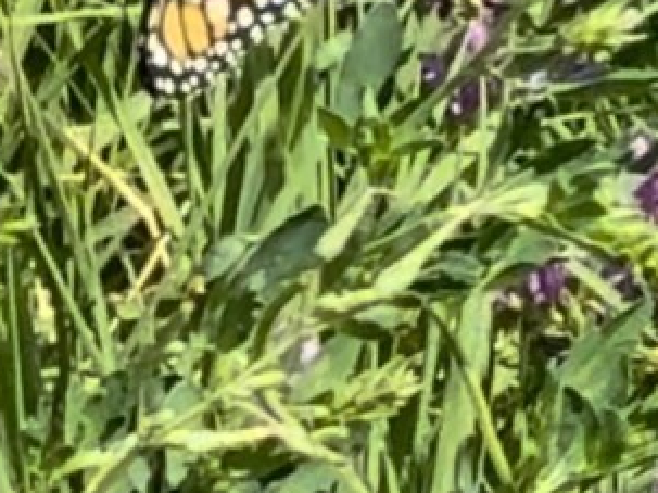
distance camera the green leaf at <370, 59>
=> 0.561 metres
